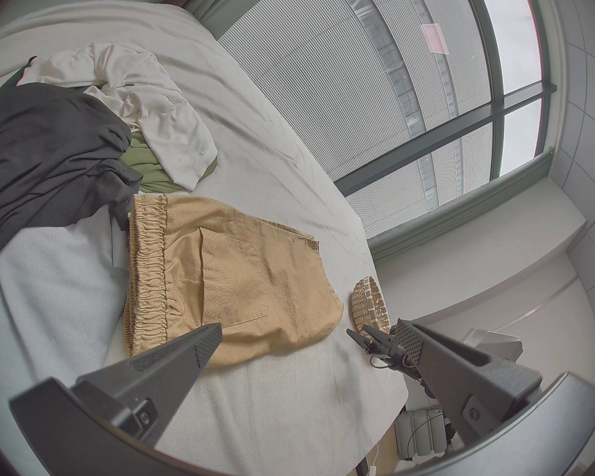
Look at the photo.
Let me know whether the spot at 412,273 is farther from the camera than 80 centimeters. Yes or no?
Yes
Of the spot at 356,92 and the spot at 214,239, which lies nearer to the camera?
spot at 214,239
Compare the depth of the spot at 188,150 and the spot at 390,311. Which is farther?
spot at 390,311
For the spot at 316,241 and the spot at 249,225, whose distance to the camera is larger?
spot at 316,241
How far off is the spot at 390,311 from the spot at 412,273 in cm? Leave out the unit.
47.5
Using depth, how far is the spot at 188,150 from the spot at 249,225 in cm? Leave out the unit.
16.5
